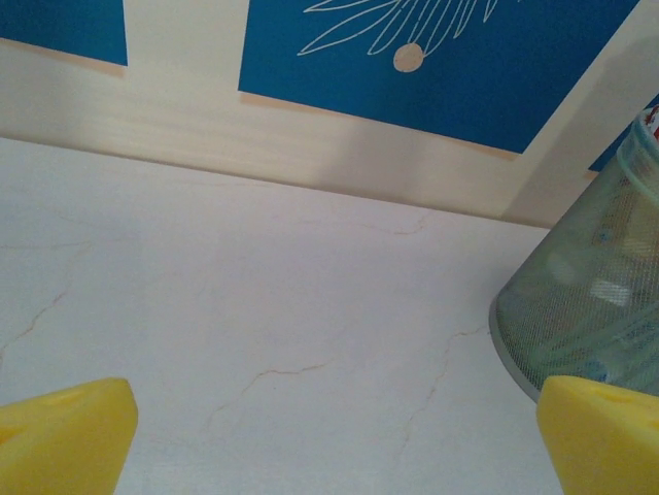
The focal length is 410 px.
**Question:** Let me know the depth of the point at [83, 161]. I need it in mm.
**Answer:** The point at [83, 161] sits about 515 millimetres away.

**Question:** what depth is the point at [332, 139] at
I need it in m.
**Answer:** 0.555 metres.

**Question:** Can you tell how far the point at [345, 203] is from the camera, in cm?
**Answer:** Its depth is about 60.7 centimetres.

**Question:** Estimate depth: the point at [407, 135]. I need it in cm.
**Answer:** The depth is 55.9 centimetres.

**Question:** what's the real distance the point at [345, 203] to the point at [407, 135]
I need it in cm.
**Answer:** 13.1 centimetres or so.

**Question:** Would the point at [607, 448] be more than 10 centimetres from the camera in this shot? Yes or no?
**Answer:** no

